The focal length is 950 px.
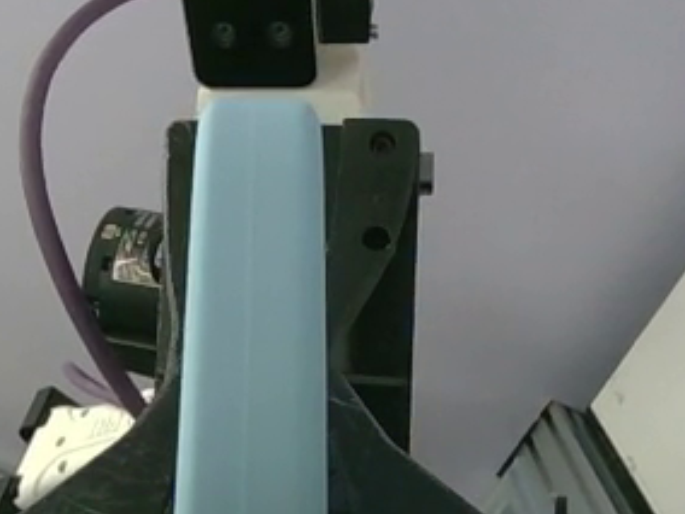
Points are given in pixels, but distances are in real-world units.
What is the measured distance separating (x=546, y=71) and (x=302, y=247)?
27.88 inches

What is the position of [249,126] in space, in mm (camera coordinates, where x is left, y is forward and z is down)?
(11, 106, -15)

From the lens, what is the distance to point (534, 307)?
0.843m

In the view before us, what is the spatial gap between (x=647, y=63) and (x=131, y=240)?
535mm

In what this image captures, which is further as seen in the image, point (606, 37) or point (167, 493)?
point (606, 37)

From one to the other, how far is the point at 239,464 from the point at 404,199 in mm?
200

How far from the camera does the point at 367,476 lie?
9.5 centimetres

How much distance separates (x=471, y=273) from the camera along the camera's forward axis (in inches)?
32.58

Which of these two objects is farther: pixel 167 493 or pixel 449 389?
pixel 449 389

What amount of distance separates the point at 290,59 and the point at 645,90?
54.3 cm

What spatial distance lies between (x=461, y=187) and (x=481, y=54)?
0.110m

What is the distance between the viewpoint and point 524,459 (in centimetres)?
87.5

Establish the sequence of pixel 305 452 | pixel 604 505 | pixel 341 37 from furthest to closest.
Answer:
pixel 604 505
pixel 341 37
pixel 305 452

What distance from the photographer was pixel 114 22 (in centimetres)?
72.9

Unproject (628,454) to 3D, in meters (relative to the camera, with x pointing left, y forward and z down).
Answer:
(-0.220, 0.748, 0.153)

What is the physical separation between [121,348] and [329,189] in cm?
15.2

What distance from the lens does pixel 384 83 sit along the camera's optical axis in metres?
0.765

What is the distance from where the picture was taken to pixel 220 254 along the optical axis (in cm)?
9.6

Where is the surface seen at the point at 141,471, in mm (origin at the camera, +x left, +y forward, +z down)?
(20, 95, 22)

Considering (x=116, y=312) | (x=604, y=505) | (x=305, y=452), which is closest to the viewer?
(x=305, y=452)

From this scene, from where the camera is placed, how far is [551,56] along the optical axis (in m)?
0.766

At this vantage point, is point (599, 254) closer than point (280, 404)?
No

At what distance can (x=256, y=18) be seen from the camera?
11.78 inches
